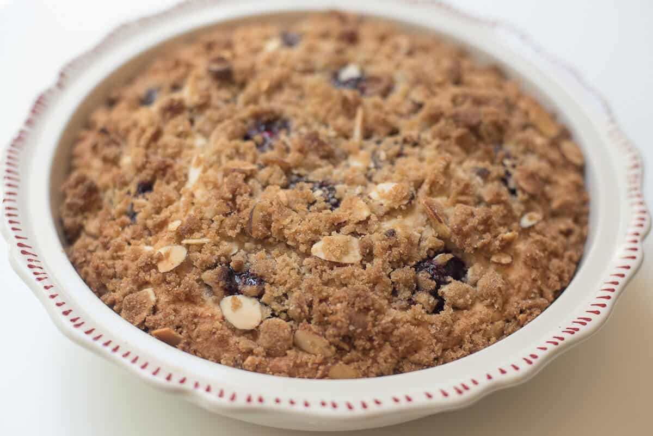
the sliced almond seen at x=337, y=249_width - 0.4 in
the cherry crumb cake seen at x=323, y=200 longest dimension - 8.9 in
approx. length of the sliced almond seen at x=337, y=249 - 0.8 in
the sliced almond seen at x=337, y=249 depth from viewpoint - 16.4 in
